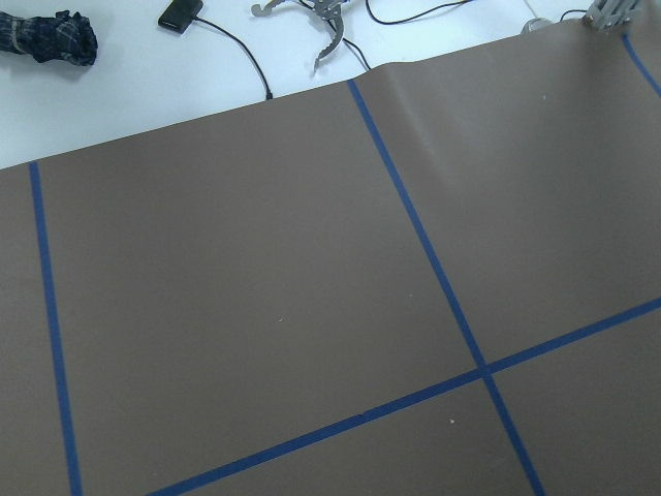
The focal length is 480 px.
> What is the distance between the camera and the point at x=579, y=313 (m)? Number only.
0.526
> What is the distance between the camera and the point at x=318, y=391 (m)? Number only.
0.482
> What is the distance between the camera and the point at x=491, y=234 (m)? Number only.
0.559
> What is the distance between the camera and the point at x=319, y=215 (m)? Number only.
0.558
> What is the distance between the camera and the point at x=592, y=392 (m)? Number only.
0.493
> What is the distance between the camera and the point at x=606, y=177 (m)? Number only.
0.597
